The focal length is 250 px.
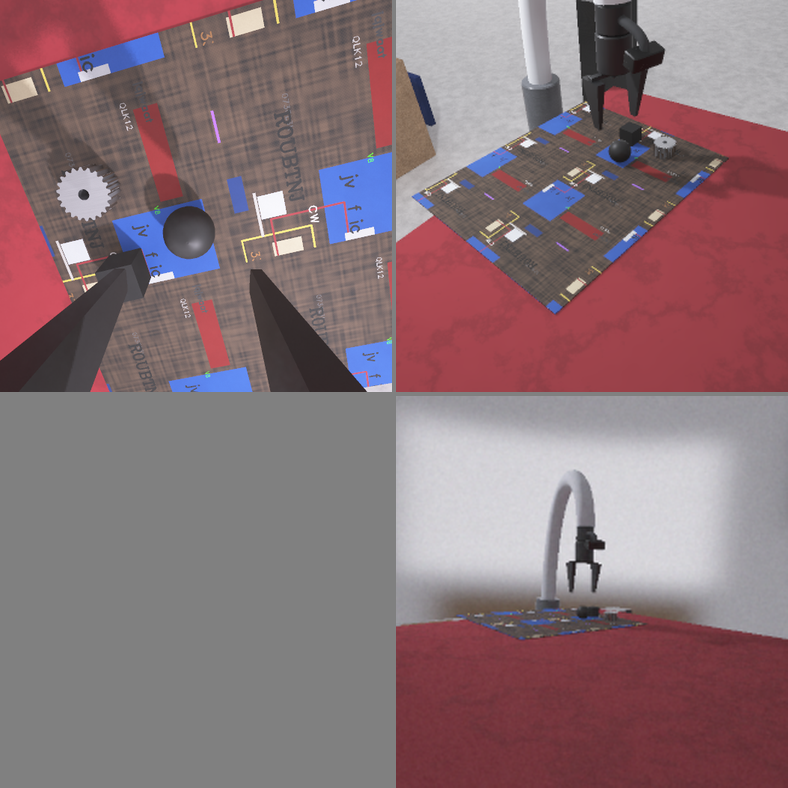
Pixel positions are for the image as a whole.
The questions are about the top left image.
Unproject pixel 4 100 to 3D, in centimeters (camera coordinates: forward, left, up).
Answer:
(19.4, 14.6, 7.3)

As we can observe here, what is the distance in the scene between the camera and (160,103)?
0.626 feet

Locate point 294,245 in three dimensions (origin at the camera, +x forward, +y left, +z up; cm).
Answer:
(21.3, -8.3, -4.1)

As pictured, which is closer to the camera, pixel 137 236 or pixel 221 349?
pixel 137 236

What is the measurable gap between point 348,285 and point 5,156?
0.31 meters

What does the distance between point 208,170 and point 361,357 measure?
0.23 metres

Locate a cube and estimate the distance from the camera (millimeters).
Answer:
(134, 271), 191 millimeters

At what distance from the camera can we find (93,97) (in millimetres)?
192

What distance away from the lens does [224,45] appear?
0.592ft

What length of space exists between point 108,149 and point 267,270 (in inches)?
6.57

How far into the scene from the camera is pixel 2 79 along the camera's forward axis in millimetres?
193

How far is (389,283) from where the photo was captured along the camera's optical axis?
21.8 cm

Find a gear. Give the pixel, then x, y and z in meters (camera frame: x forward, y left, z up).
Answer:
(95,188), at (0.183, 0.072, 0.005)

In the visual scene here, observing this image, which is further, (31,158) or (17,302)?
(17,302)

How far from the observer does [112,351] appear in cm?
24.4

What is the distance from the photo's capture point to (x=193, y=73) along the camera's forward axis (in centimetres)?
18.5

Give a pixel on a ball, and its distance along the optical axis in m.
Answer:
[188, 233], 0.172 m

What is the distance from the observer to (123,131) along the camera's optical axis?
7.74 inches

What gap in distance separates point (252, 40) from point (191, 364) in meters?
0.28
